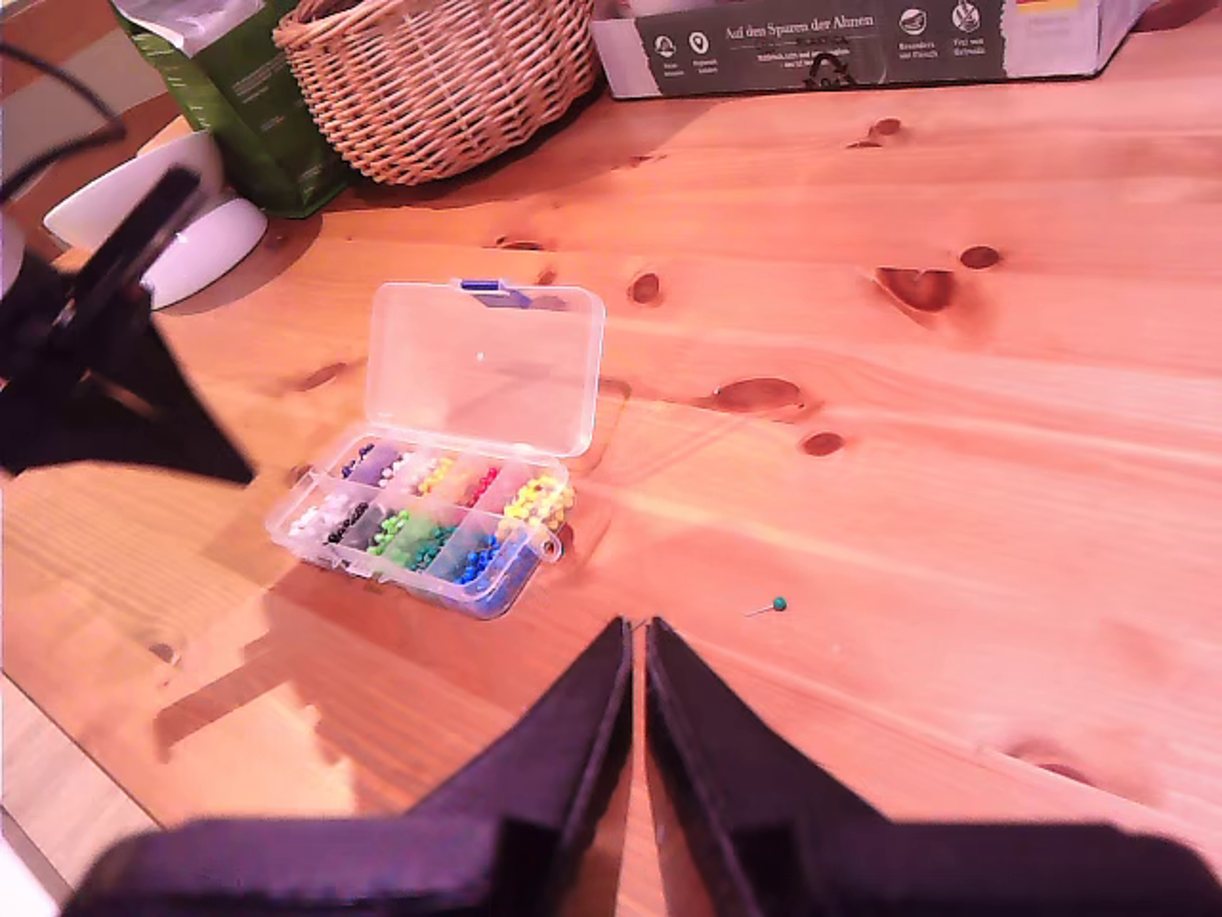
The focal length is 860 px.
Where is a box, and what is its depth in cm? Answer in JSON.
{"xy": [659, 46], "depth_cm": 53.2}
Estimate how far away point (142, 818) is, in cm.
29.7
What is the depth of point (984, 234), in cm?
35.1
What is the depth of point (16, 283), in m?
0.286
